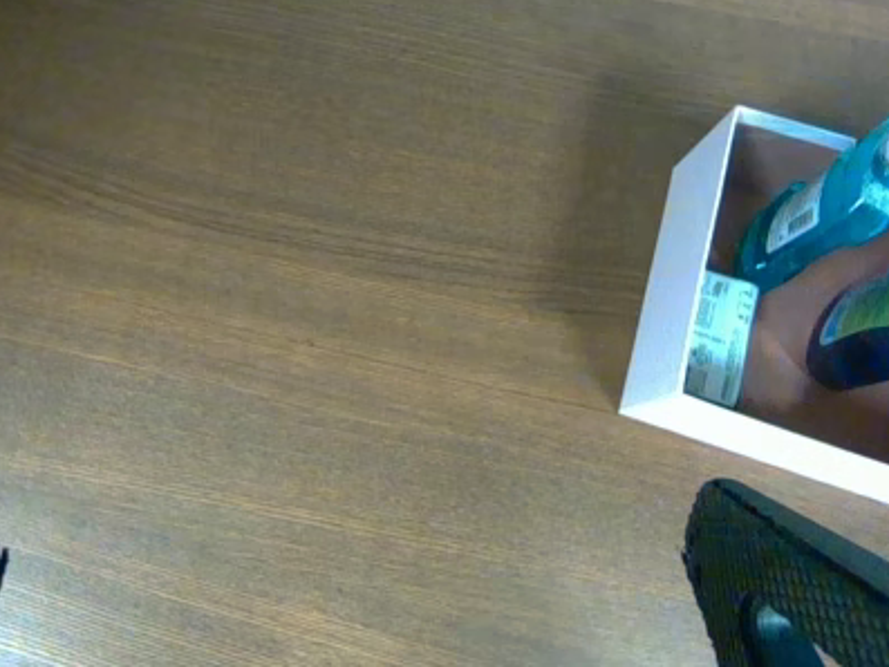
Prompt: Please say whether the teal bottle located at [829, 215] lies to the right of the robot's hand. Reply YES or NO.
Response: YES.

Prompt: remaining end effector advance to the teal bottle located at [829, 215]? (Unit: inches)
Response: 12.3 in.

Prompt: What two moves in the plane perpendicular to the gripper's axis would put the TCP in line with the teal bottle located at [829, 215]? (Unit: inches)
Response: Right 10.6 in, down 3.3 in.

